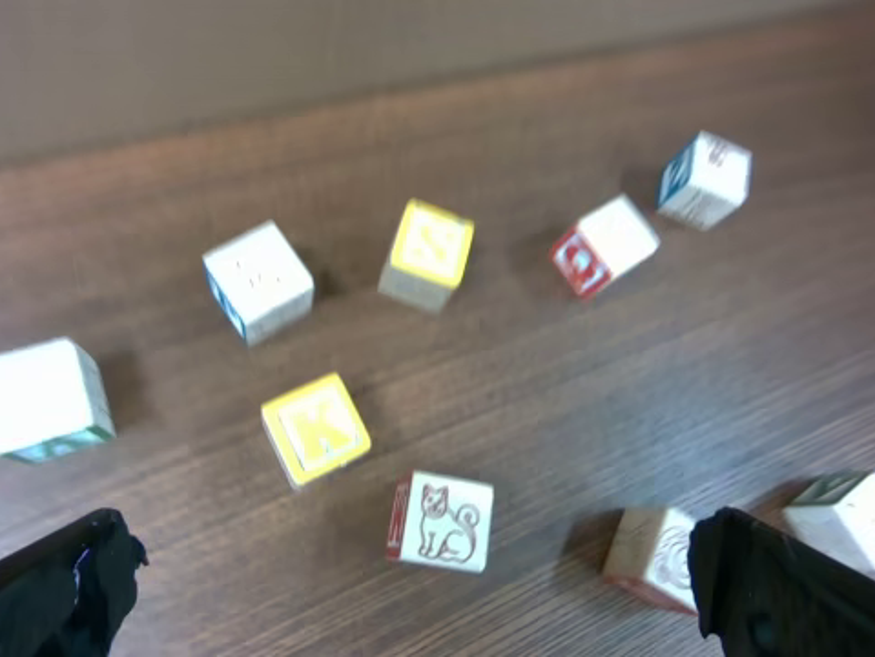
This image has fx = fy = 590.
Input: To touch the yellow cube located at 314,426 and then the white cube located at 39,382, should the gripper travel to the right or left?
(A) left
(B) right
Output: (A)
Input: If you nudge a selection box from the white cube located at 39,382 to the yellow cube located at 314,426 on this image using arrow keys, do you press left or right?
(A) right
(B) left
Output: (A)
